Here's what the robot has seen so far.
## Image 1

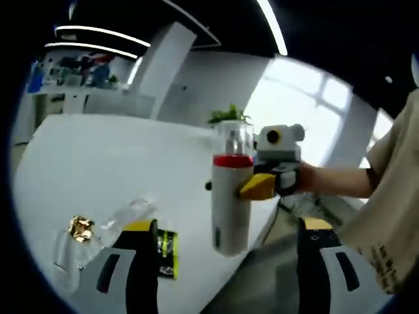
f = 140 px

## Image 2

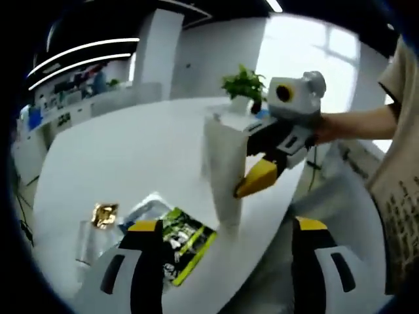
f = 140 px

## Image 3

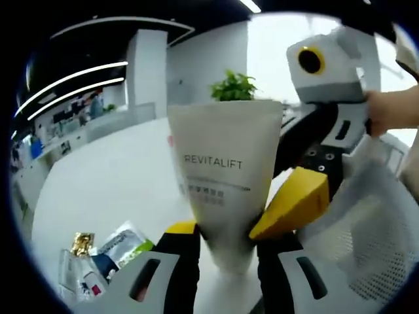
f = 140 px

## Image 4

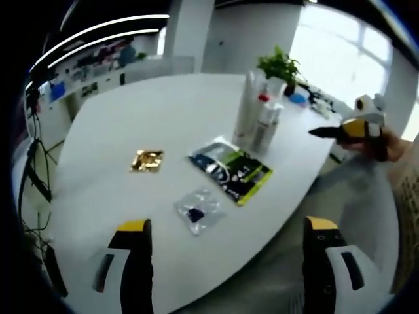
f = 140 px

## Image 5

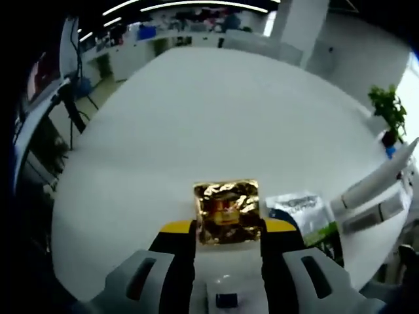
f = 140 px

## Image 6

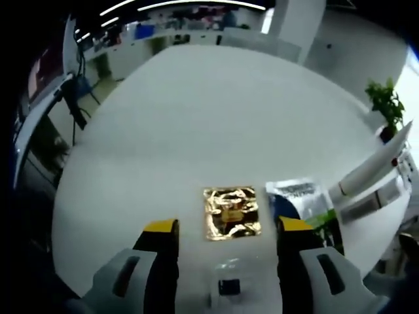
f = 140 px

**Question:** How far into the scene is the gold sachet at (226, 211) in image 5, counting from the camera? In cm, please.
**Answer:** 13 cm

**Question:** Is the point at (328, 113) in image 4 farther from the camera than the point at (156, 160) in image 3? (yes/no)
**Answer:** yes

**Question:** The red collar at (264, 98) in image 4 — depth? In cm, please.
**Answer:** 28 cm

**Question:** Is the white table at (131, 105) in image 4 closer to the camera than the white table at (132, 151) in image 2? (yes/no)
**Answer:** no

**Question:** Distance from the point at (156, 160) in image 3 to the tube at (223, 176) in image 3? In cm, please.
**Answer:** 41 cm

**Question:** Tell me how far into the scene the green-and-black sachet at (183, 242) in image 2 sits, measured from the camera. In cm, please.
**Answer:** 19 cm

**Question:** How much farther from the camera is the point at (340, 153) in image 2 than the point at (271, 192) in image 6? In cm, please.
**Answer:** 126 cm

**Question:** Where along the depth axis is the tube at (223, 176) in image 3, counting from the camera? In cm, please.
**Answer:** 6 cm

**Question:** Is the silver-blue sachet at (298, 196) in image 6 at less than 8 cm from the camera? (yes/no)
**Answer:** no

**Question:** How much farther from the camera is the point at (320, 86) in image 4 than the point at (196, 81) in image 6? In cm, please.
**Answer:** 120 cm

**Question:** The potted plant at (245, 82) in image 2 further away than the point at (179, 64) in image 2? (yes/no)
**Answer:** no

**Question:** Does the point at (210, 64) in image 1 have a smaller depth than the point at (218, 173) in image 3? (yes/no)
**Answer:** no

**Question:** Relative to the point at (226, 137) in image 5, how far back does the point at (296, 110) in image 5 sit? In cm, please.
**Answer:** 9 cm

